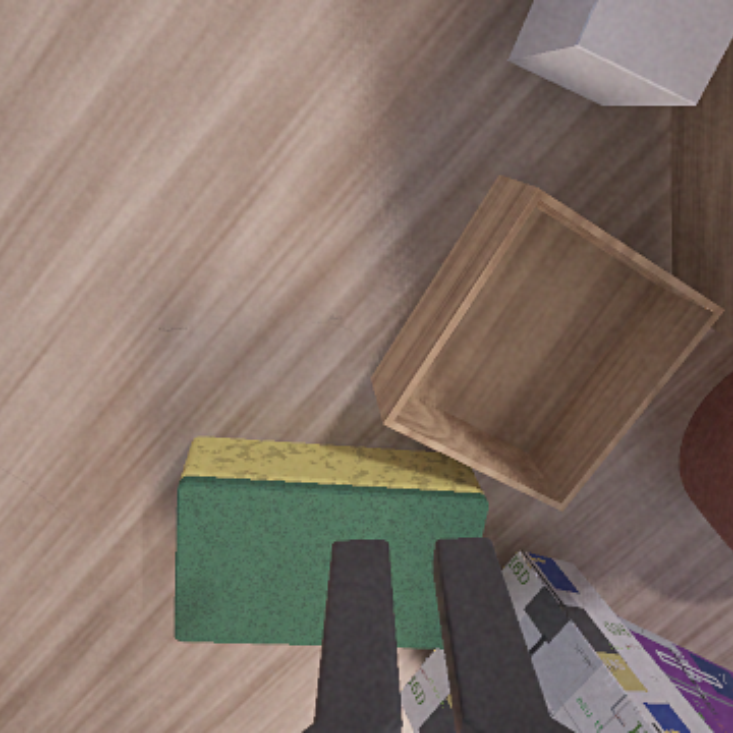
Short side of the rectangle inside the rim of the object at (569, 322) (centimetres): 7.2
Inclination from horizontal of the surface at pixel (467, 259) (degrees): 90
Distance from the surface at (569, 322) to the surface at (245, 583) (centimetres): 15.7
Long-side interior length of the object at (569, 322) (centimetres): 8.3
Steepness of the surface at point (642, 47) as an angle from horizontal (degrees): 0
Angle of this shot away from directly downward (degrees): 23
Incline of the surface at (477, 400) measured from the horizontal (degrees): 0
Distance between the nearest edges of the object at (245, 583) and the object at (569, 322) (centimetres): 1.1
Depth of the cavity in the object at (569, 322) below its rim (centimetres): 3.6
